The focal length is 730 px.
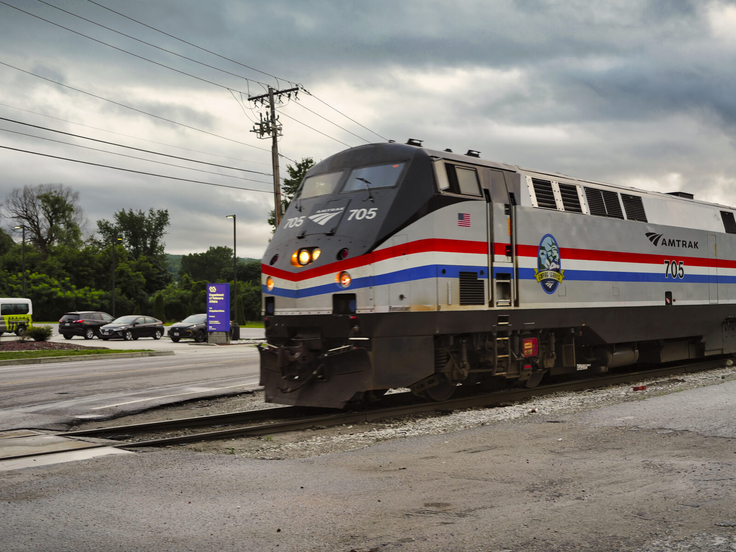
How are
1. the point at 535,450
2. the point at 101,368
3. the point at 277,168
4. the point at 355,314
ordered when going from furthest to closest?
the point at 277,168 > the point at 101,368 > the point at 355,314 > the point at 535,450

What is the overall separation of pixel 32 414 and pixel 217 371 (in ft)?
24.2

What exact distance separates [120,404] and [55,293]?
69551mm

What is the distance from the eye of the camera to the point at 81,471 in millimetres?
7368

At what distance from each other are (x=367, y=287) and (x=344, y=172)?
223cm

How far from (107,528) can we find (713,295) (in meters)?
15.1

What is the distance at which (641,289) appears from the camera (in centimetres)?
1445

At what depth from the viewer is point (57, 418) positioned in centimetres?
1144

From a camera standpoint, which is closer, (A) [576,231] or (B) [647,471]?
(B) [647,471]

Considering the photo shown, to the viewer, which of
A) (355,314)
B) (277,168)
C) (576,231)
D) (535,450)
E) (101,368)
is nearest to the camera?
(535,450)

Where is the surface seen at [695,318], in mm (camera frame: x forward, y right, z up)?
(15870, 7236, -933)

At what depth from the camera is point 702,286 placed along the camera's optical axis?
642 inches

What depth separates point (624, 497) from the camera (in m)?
5.56

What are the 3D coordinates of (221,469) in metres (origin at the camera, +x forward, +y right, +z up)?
(7.23, -1.43, -1.91)

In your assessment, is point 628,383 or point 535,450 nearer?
point 535,450

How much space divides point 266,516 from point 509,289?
6.97 metres

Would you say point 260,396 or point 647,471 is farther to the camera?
point 260,396

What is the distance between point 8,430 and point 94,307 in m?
72.1

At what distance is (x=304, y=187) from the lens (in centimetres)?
1217

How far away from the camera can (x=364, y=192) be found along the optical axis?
10.9m

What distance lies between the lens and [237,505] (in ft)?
19.4

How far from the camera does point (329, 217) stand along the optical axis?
11.0 meters

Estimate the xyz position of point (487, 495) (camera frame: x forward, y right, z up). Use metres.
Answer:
(5.94, 0.98, -1.80)
